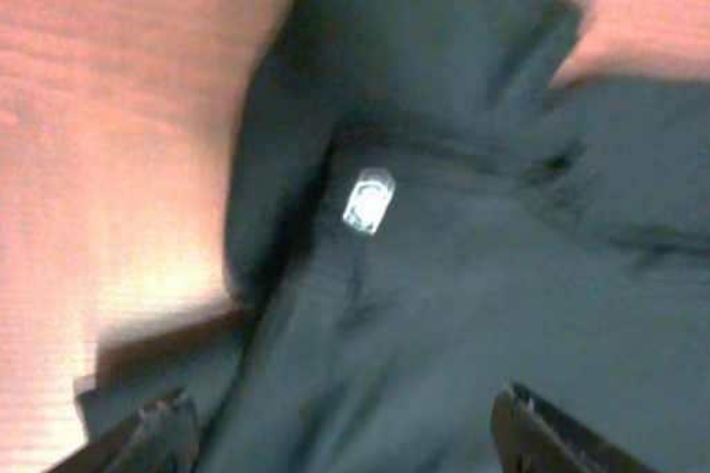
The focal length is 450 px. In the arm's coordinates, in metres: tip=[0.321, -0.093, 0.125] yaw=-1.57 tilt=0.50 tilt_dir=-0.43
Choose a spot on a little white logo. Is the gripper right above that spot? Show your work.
Little white logo: at (368, 201)
Going straight down, the gripper lands at: (284, 311)
Error right in the image ≈ 0.044 m
Error up in the image ≈ 0.059 m
Image right, in the arm's axes = (cos(yaw), sin(yaw)) = (cos(-1.57), sin(-1.57)) = (0.001, -1.000)
Image up, in the arm's axes = (-sin(yaw), cos(yaw)) = (1.000, 0.001)
Move = error right * image right + error up * image up = 0.044 * (0.001, -1.000) + 0.059 * (1.000, 0.001) = (0.059, -0.044) m
New position = tip + move = (0.321, -0.093) + (0.059, -0.044) = (0.380, -0.137) m
Length of the move = sqrt(0.059^2 + (-0.044)^2) = 0.074 m
Lined up (within 0.02 m)? 0.074 >= 0.02, so no
